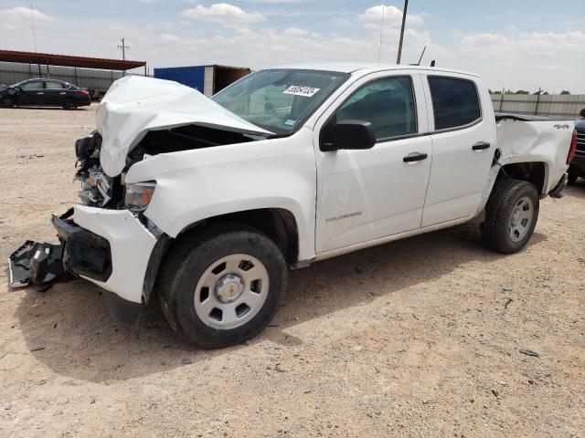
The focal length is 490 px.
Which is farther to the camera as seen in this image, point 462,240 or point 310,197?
point 462,240

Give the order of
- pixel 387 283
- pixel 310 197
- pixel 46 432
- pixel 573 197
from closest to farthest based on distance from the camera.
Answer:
pixel 46 432 < pixel 310 197 < pixel 387 283 < pixel 573 197

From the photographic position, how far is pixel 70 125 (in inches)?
646

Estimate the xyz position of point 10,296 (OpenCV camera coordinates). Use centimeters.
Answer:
(-220, 60, 382)

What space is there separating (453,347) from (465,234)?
2846 mm

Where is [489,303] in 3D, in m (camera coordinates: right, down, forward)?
(1.67, 0.72, 4.15)

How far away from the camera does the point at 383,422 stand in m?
2.63

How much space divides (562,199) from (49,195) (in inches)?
320

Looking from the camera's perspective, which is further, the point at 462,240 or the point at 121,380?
the point at 462,240

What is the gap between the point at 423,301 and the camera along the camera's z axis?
4.13 m

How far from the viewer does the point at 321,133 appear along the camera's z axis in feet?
11.3

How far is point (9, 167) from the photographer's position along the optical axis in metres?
8.36

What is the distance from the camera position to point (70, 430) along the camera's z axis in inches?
97.3

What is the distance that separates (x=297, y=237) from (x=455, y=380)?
1.37 meters

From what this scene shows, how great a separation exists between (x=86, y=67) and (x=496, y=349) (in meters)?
44.1

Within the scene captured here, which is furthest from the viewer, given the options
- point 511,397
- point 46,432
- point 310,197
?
point 310,197

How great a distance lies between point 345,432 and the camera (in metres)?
2.54

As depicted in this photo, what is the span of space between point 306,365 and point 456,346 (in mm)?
1104

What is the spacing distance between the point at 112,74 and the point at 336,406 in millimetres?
44473

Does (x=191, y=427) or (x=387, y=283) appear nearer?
(x=191, y=427)

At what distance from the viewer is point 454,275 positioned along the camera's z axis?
15.5 feet

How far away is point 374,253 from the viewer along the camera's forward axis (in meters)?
5.18

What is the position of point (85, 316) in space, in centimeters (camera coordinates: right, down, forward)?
(-152, 72, 360)
